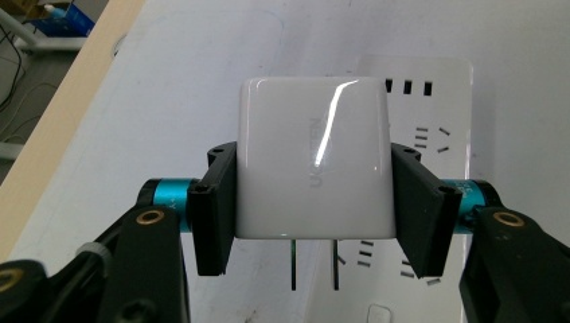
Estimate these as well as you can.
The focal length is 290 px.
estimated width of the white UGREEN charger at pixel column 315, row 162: 50 millimetres
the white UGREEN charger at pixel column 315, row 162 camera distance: 95 millimetres
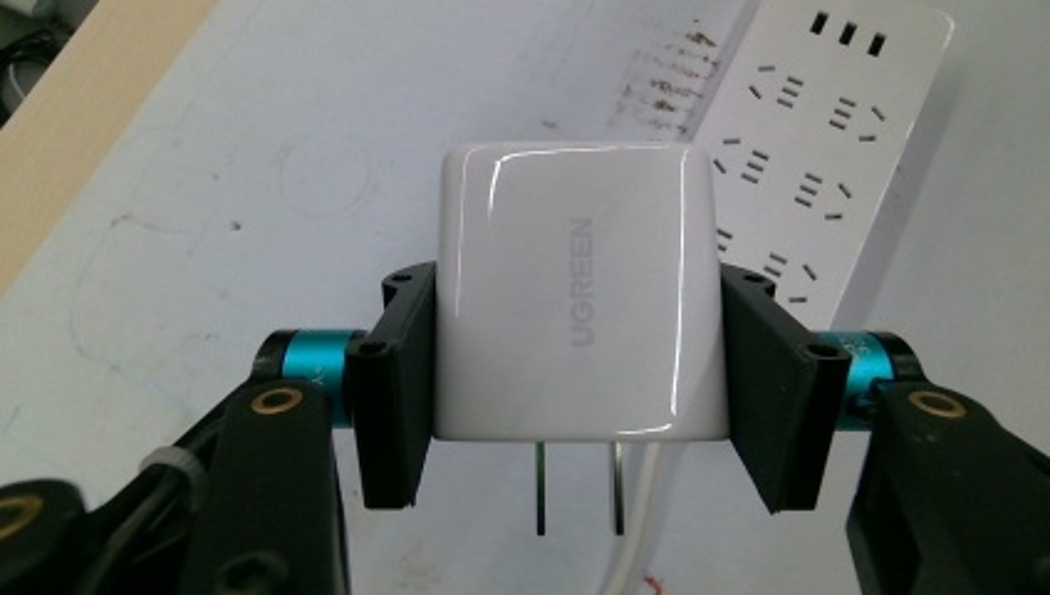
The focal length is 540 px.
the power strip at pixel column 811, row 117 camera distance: 245 millimetres
